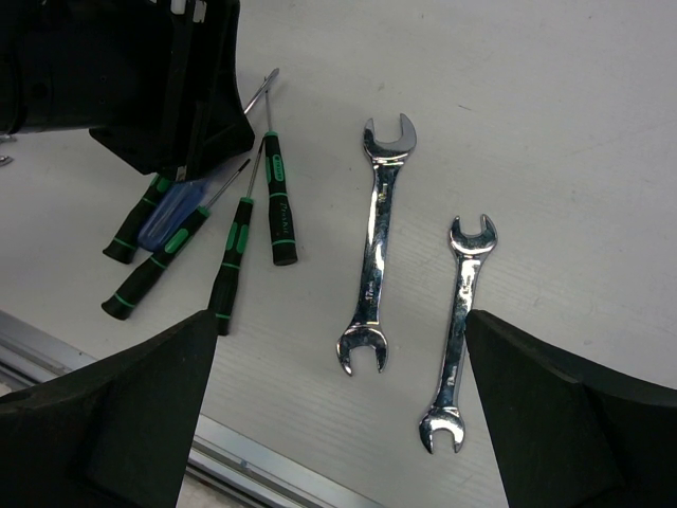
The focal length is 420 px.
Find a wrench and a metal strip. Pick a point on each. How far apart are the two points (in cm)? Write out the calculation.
Wrench: at (471, 249), depth ≈ 28.0 cm
Metal strip: at (238, 466), depth ≈ 27.8 cm
Gap across the image ≈ 21.4 cm
Depth gap = 28.0 - 27.8 = 0.2 cm
Total distance = √(gap across the image² + depth gap²) = √(21.4² + 0.2²) = 21.4 cm
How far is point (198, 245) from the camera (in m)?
0.30
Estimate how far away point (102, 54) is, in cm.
16.3
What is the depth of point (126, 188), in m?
0.32
